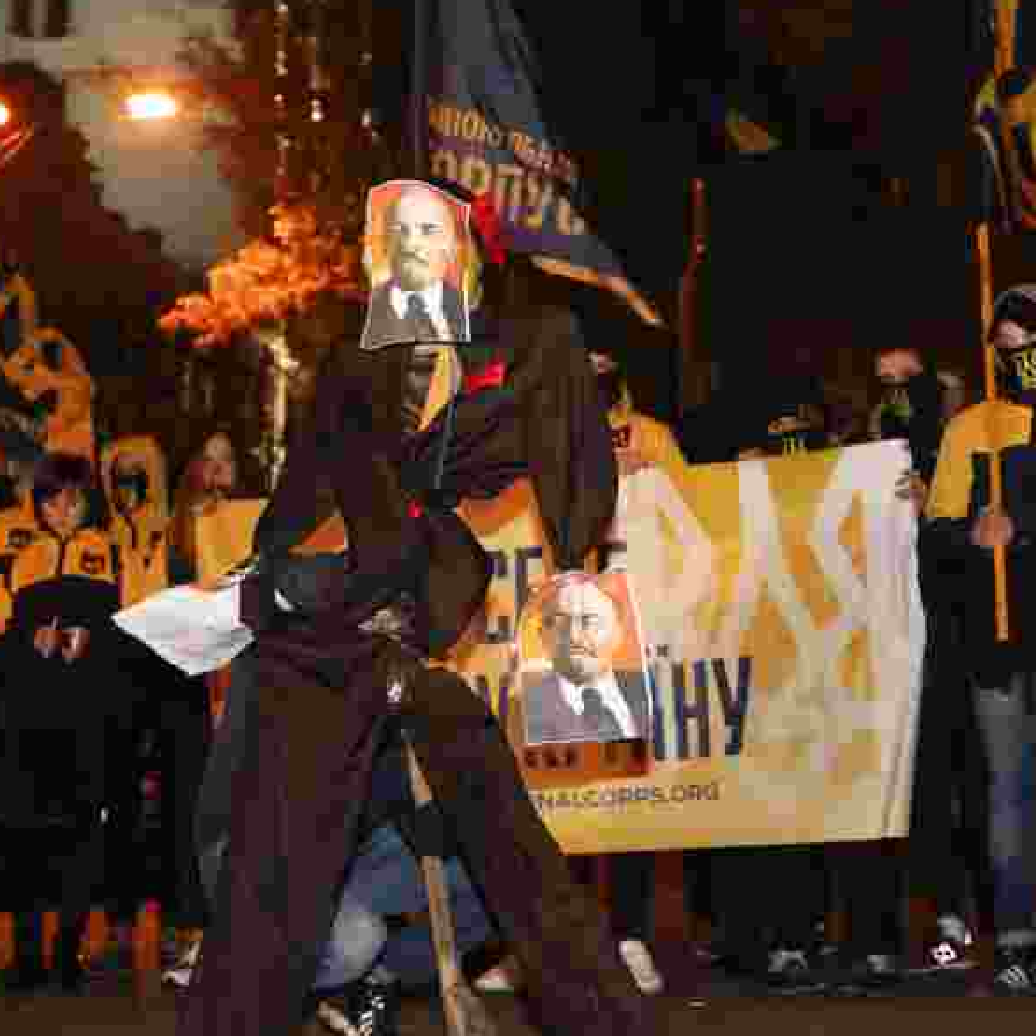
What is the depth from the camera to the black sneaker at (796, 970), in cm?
856.2
